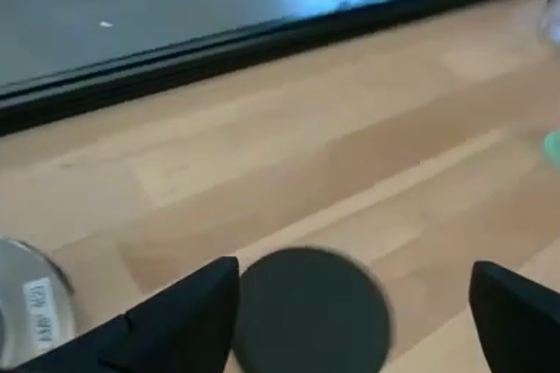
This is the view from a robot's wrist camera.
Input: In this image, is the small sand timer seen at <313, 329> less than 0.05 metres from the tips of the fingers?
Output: yes
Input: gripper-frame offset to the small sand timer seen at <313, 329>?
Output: 0.009 metres to the left, 0.021 metres down and 0.010 metres forward
